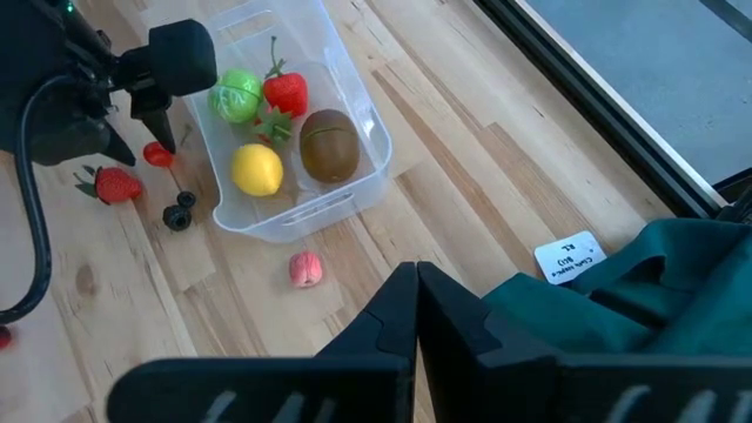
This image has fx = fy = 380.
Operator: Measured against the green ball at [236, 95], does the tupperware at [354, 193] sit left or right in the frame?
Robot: Right.
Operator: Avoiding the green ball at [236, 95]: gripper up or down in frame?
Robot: Down.
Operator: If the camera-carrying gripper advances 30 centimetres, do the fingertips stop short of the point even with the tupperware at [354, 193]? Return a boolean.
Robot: False
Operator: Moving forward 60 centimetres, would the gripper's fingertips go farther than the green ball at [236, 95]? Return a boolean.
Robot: True
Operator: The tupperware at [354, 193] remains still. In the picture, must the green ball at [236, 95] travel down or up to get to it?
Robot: Down.
